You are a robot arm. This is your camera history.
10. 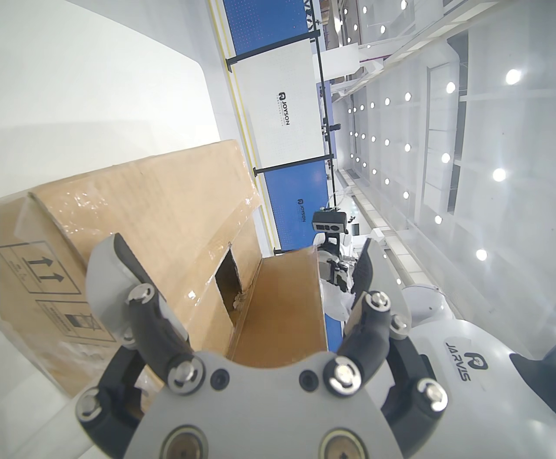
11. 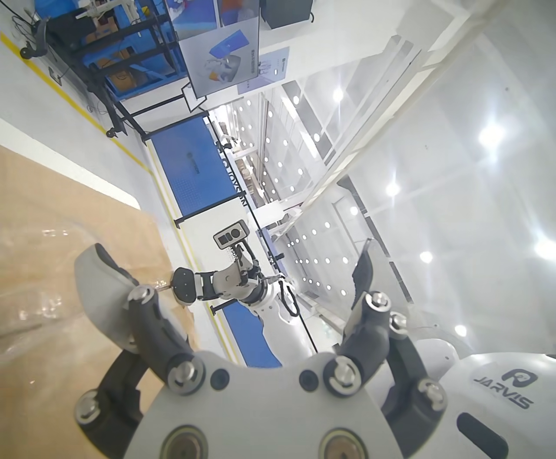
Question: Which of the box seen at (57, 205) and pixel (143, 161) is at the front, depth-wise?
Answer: box seen at (57, 205)

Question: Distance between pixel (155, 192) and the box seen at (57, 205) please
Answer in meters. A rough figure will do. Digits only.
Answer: 3.2

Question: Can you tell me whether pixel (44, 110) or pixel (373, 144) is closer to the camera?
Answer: pixel (44, 110)

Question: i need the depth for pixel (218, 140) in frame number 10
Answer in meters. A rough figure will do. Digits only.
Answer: 0.7

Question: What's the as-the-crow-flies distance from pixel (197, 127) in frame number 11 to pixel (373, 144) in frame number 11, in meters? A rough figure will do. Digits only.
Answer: 4.1

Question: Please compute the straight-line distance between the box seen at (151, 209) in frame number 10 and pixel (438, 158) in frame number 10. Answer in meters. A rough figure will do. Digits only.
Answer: 6.5

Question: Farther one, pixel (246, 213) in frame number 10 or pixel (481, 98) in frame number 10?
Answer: pixel (481, 98) in frame number 10

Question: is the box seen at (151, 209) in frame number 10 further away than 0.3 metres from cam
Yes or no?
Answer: No

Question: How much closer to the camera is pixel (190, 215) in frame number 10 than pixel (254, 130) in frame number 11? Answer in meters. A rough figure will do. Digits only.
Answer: 5.2

